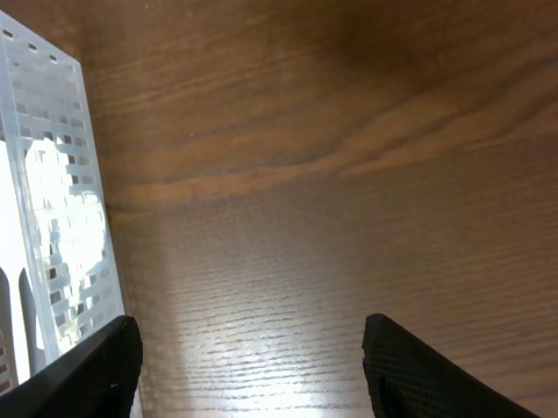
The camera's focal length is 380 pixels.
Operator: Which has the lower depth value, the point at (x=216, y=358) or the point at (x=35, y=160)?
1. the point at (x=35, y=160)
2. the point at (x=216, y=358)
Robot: 1
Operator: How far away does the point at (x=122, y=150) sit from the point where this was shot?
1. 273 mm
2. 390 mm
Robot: 1
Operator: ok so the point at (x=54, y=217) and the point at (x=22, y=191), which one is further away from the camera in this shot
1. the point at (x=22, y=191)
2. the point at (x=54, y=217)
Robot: 2
